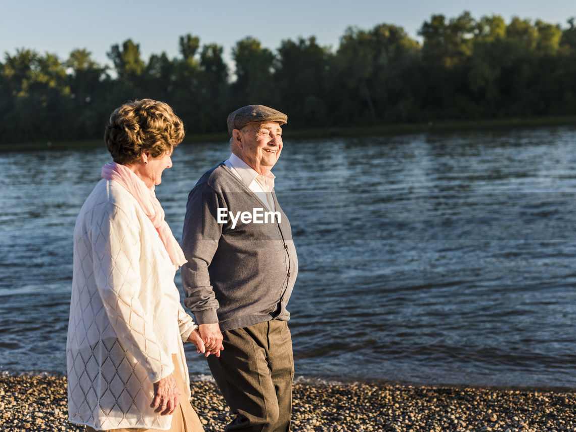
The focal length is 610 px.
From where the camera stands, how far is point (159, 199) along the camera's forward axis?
25821mm

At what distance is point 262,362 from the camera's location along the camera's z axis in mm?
3370

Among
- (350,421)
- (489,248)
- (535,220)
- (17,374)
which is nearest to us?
(350,421)

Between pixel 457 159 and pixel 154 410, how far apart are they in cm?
3623

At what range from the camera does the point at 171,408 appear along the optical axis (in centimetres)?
266

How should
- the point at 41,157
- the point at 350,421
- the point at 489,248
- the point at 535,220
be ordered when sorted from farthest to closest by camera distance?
1. the point at 41,157
2. the point at 535,220
3. the point at 489,248
4. the point at 350,421

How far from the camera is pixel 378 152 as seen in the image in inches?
1857

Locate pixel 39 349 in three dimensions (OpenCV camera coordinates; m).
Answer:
(-3.25, 1.74, 7.97)

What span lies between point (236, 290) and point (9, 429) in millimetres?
2793

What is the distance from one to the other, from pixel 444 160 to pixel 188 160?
67.5 ft

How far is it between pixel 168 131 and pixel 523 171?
28.1 metres

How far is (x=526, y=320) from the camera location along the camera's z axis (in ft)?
26.8

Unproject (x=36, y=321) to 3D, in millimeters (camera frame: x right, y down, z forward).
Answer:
(-3768, 1578, 9132)

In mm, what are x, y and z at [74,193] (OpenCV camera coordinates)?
(-10596, -1093, 30274)

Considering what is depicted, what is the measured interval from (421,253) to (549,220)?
554 cm

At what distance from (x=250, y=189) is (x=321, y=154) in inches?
1757

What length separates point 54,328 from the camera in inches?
347

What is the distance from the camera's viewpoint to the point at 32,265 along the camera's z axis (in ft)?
44.7

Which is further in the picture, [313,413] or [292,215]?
[292,215]

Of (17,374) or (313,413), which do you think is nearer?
(313,413)

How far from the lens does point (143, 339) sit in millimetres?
2552

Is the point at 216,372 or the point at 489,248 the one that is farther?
the point at 489,248

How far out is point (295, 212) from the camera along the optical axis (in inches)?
805
